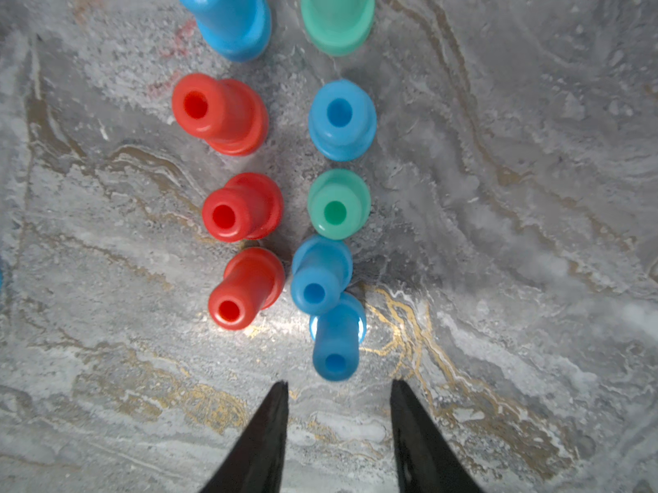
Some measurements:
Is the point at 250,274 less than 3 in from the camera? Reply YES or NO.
NO
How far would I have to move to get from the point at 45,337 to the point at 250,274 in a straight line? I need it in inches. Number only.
5.3
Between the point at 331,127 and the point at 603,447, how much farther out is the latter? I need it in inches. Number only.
2.4
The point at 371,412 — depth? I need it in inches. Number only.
5.9
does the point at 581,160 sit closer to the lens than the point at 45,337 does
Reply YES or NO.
YES
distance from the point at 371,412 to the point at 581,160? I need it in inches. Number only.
5.9
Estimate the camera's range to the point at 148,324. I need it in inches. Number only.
5.8
